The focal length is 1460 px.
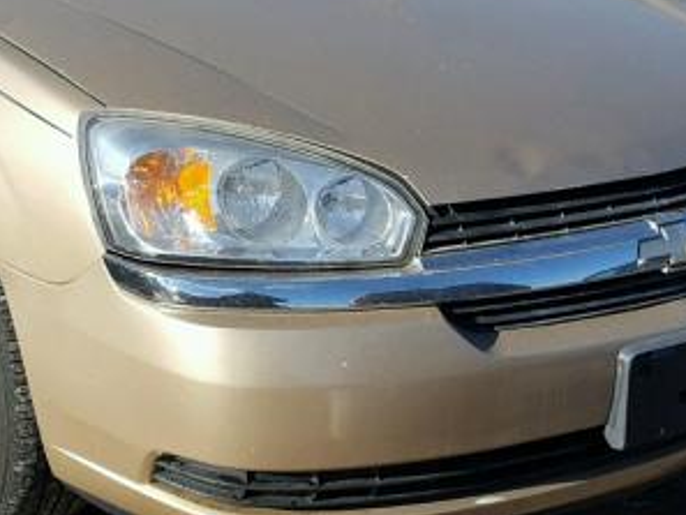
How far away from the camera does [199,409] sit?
2.32 m

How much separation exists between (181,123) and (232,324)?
0.37 m

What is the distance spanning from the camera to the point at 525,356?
7.80 ft

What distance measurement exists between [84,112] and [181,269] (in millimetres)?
333

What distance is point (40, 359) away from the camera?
2513 mm

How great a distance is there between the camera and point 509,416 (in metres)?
2.40

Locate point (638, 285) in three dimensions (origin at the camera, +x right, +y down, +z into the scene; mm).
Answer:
(504, 46, 2524)

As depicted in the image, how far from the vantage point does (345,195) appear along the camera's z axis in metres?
2.41

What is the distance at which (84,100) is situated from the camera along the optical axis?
248 centimetres

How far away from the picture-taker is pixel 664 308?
2.54 metres

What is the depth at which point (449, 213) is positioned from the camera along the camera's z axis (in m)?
2.41

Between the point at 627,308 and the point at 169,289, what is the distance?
30.6 inches

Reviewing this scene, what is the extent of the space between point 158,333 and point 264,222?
0.84ft

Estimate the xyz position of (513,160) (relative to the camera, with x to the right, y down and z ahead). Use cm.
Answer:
(29, -16, 248)

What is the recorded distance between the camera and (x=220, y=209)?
2.39 meters

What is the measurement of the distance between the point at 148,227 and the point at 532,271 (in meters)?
0.63

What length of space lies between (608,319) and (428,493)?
16.4 inches

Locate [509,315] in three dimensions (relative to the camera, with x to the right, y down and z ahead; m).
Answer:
(0.27, 0.09, 2.41)
